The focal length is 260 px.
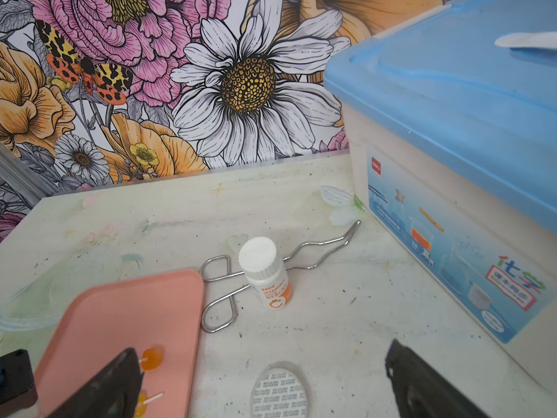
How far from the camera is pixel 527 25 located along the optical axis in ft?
0.764

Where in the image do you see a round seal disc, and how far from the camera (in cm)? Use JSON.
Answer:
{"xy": [279, 394], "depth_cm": 24.9}

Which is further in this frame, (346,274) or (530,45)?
(346,274)

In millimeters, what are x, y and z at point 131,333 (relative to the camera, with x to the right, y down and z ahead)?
(-194, 153, 327)

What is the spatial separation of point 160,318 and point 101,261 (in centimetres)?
19.4

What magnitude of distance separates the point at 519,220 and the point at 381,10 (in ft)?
1.118

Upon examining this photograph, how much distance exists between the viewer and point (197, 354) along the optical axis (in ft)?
0.961

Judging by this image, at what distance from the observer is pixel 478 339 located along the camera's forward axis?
24.8cm

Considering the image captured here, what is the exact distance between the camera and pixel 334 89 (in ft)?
0.876

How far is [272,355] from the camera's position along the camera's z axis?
0.277m

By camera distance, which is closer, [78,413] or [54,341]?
[78,413]

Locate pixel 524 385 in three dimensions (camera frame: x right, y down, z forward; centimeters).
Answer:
(20.3, 13.6, 22.0)

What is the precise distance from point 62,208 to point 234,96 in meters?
0.489

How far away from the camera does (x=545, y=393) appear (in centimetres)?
21.4

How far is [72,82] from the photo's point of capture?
0.473m

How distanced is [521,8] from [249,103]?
14.14 inches

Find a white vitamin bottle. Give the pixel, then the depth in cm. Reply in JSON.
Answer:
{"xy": [264, 274], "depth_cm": 25.6}

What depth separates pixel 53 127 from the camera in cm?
54.2
